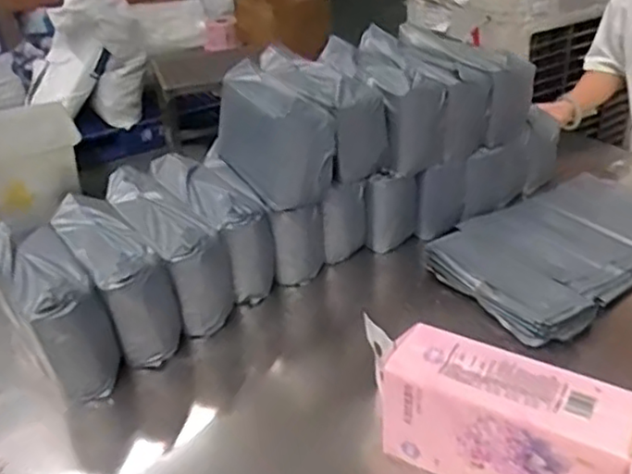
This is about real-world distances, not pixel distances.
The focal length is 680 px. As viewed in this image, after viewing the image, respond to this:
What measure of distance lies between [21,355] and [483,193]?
80.5cm

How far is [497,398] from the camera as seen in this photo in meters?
0.664

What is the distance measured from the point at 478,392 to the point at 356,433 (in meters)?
0.265

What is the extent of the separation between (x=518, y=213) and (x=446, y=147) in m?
0.214

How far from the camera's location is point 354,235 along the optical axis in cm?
113.2

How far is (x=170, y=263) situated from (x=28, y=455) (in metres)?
0.325

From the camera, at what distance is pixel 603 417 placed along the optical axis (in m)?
0.637

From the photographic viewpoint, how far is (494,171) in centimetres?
122.7

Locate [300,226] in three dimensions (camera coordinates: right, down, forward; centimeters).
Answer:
(-2.4, -1.6, 104.4)

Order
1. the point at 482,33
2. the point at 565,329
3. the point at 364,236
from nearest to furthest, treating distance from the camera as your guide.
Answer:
1. the point at 565,329
2. the point at 364,236
3. the point at 482,33

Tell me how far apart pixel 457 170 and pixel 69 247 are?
639 millimetres

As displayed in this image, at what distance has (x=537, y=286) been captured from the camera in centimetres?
100.1

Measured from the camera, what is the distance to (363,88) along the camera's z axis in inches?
42.69

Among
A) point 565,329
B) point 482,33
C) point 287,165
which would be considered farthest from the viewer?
point 482,33

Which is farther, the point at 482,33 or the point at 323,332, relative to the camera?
the point at 482,33

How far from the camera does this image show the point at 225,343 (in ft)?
3.271

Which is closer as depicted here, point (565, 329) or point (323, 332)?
point (565, 329)

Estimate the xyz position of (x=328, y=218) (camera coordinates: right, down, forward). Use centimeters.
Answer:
(1.9, -3.1, 109.4)

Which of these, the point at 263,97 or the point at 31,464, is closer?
the point at 31,464

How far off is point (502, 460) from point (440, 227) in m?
0.581

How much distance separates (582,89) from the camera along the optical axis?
59.23 inches

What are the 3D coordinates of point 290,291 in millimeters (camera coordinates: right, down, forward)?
(-41, 85, 1068)

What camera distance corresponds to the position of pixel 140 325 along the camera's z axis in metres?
0.874
